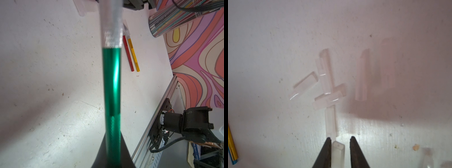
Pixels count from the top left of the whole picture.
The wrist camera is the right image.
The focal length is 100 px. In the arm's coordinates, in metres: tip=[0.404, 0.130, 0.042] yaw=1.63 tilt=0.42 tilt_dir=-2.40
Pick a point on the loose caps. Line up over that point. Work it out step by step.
Loose caps: at (326, 75)
Spot straight below the gripper: (348, 125)
Gap right in the picture ≈ -0.030 m
Gap up in the picture ≈ 0.060 m
Picture right, in the arm's axes = (cos(yaw), sin(yaw)) = (cos(1.63), sin(1.63)) = (-0.059, 0.998)
Picture up, in the arm's axes = (-sin(yaw), cos(yaw)) = (-0.998, -0.059)
Move = gap right × picture right + gap up × picture up = -0.030 × (-0.059, 0.998) + 0.060 × (-0.998, -0.059) = (-0.058, -0.033) m
New position = tip + move = (0.404, 0.130) + (-0.058, -0.033) = (0.346, 0.097) m
Length of the move = √((-0.058)² + (-0.033)²) = 0.067 m
Already lined up (within 0.02 m)? 0.067 ≥ 0.02, so no
